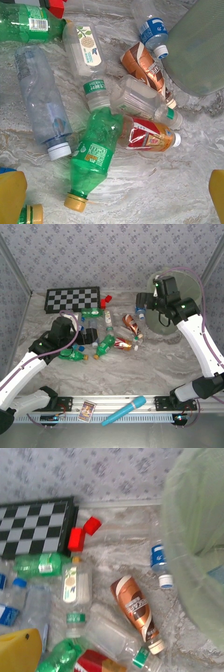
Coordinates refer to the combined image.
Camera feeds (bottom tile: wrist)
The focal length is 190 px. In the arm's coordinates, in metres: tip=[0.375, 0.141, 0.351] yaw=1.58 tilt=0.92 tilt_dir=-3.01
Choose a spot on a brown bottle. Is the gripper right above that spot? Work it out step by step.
Brown bottle: at (134, 605)
Spot straight below the gripper: (161, 654)
Offset right in the image ≈ -0.043 m
Offset up in the image ≈ 0.088 m
Image right, in the arm's axes = (cos(yaw), sin(yaw)) = (cos(1.58), sin(1.58)) = (-0.009, 1.000)
Image up, in the arm's axes = (-sin(yaw), cos(yaw)) = (-1.000, -0.009)
Move = offset right · image right + offset up · image up = -0.043 · (-0.009, 1.000) + 0.088 · (-1.000, -0.009) = (-0.088, -0.044) m
Target = tip + move = (0.375, 0.141) + (-0.088, -0.044) = (0.287, 0.097) m
Length of the move = √((-0.088)² + (-0.044)²) = 0.098 m
Lined up (within 0.02 m)? 0.098 ≥ 0.02, so no
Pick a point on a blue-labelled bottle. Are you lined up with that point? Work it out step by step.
Blue-labelled bottle: at (159, 558)
Spot straight below the gripper: (161, 654)
Offset right in the image ≈ 0.015 m
Offset up in the image ≈ 0.184 m
Image right, in the arm's axes = (cos(yaw), sin(yaw)) = (cos(1.58), sin(1.58)) = (-0.009, 1.000)
Image up, in the arm's axes = (-sin(yaw), cos(yaw)) = (-1.000, -0.009)
Move = offset right · image right + offset up · image up = 0.015 · (-0.009, 1.000) + 0.184 · (-1.000, -0.009) = (-0.184, 0.013) m
Target = tip + move = (0.375, 0.141) + (-0.184, 0.013) = (0.191, 0.154) m
Length of the move = √((-0.184)² + 0.013²) = 0.184 m
Lined up (within 0.02 m)? 0.184 ≥ 0.02, so no
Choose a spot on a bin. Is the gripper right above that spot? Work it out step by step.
Bin: at (218, 520)
Spot straight below the gripper: (161, 654)
Offset right in the image ≈ 0.131 m
Offset up in the image ≈ 0.216 m
Image right, in the arm's axes = (cos(yaw), sin(yaw)) = (cos(1.58), sin(1.58)) = (-0.009, 1.000)
Image up, in the arm's axes = (-sin(yaw), cos(yaw)) = (-1.000, -0.009)
Move = offset right · image right + offset up · image up = 0.131 · (-0.009, 1.000) + 0.216 · (-1.000, -0.009) = (-0.217, 0.129) m
Target = tip + move = (0.375, 0.141) + (-0.217, 0.129) = (0.158, 0.270) m
Length of the move = √((-0.217)² + 0.129²) = 0.252 m
Lined up (within 0.02 m)? 0.252 ≥ 0.02, so no
